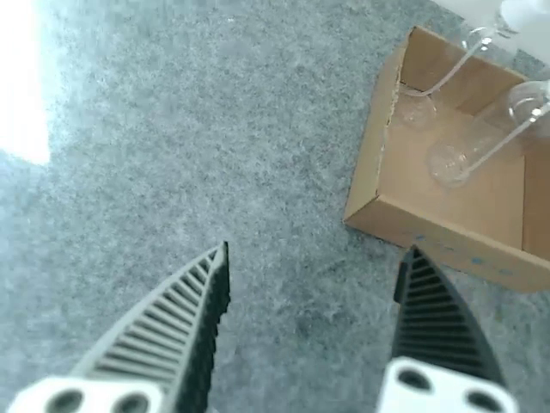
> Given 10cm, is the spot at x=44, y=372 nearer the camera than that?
Nope.
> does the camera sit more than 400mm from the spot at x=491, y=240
Nope.
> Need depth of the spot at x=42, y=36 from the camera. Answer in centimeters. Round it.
26cm.
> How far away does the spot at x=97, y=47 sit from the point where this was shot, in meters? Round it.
0.26m.
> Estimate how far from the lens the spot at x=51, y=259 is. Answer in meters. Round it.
0.22m.
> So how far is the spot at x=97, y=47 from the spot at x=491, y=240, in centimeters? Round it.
29cm.
